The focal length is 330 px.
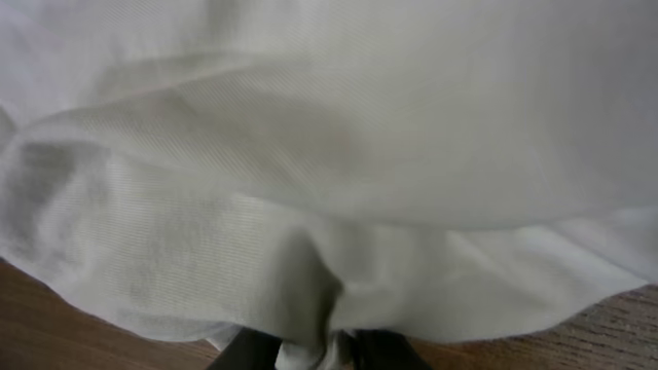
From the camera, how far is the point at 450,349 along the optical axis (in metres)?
0.093

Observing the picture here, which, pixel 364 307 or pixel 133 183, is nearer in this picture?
pixel 364 307

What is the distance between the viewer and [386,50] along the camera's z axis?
8.7cm

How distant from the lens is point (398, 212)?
3.61 inches

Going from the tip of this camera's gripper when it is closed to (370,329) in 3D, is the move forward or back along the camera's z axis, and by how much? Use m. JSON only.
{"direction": "back", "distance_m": 0.023}

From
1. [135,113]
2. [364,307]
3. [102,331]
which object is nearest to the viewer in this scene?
[364,307]

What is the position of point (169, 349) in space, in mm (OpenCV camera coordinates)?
(-61, 64, 128)

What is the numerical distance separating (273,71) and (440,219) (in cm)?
6.2

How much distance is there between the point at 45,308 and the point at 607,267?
0.664 ft

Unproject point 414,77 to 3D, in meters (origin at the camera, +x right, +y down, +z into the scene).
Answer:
(0.023, -0.028, 0.087)

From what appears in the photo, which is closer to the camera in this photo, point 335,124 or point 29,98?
point 335,124

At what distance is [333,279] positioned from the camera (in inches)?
3.81

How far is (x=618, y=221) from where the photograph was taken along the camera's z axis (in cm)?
7.9

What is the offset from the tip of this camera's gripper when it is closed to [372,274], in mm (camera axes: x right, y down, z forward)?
(13, -9, 0)

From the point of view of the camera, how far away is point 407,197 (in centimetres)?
9.0

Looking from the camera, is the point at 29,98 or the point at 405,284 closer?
the point at 405,284

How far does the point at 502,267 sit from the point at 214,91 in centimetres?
9.5

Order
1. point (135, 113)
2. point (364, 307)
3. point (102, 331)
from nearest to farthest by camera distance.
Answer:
1. point (364, 307)
2. point (135, 113)
3. point (102, 331)

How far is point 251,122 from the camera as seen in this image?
0.323 feet

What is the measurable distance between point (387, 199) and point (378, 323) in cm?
3.3

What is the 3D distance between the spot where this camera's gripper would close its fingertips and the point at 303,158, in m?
0.042

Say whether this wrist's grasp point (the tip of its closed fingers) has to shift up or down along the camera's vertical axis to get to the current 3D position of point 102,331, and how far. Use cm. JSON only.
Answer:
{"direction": "down", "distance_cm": 2.6}

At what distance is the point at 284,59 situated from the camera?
3.68 inches

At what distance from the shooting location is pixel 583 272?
82mm

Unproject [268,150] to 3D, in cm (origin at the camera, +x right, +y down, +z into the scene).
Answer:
(-1.7, -1.0, 9.7)

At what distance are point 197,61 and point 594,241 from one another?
0.118 metres

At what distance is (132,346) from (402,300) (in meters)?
0.114
